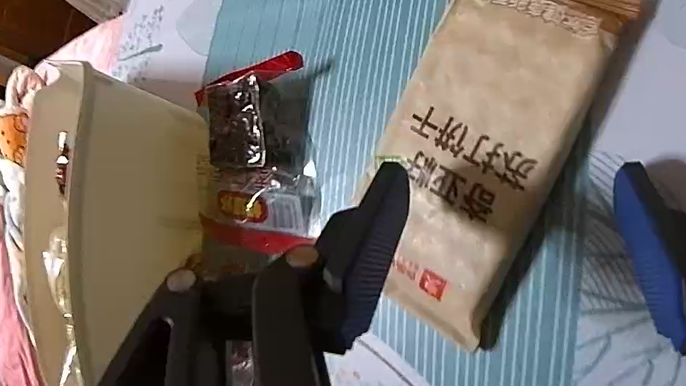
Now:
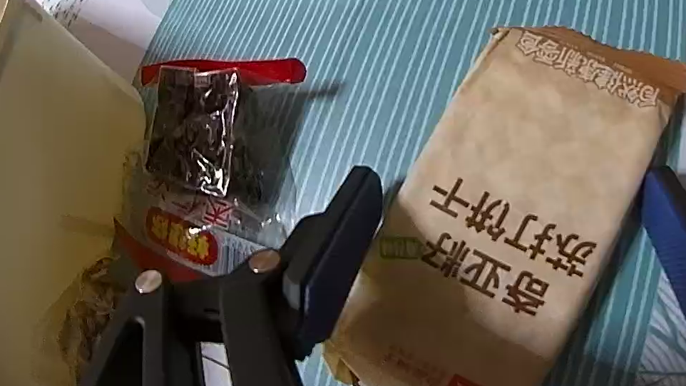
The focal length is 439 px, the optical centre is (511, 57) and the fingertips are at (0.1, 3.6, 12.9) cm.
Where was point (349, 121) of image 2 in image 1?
[343, 85]
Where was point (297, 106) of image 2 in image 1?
[307, 85]
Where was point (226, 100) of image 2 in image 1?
[251, 95]
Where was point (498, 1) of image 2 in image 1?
out of view
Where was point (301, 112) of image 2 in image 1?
[310, 89]
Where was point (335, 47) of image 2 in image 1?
[325, 33]
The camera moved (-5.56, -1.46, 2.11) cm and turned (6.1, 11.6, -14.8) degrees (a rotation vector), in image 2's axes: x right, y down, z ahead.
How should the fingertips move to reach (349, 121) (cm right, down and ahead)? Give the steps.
Match in image 1: (343, 85)
Lens distortion: small
Corrected for the turn = (343, 85) rotated by (-6.1, -11.6, 14.8) degrees = (222, 76)
Shift in x = 222 - 349 = -127 px
Pixels from centre = 222 - 511 = -289 px
Depth = (focal length * move right - pixels from centre * move ahead) / shift = (439 * (-5.56) - (-289) * 2.11) / (-127) = (-2440.84 - (-609.79)) / (-127) = -1831.05 / (-127) = 14.4 cm
Right of the camera ≈ -5.6 cm
Down from the camera ≈ 2.2 cm
Offset = (right, down, depth) - fingertips = (-5.6, 2.2, 14.4) - (0.1, 3.6, 12.9) = (-5.7, -1.4, 1.5) cm
If I closed now, would that point be between the fingertips? no
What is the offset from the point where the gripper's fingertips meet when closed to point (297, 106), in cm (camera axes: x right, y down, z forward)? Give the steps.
Match in image 1: (307, 85)
Lens distortion: large, but it has little effect on this depth
Corrected for the turn = (307, 85) rotated by (-6.1, -11.6, 14.8) degrees = (178, 66)
Shift in x = 178 - 297 = -119 px
Pixels from centre = 178 - 511 = -333 px
Depth = (focal length * move right - pixels from centre * move ahead) / shift = (439 * (-5.56) - (-333) * 2.11) / (-119) = (-2440.84 - (-702.63)) / (-119) = -1738.21 / (-119) = 14.6 cm
Right of the camera ≈ -7.8 cm
Down from the camera ≈ 1.8 cm
Offset = (right, down, depth) - fingertips = (-7.8, 1.8, 14.6) - (0.1, 3.6, 12.9) = (-7.9, -1.8, 1.7) cm
If I closed now, would that point be between the fingertips? no
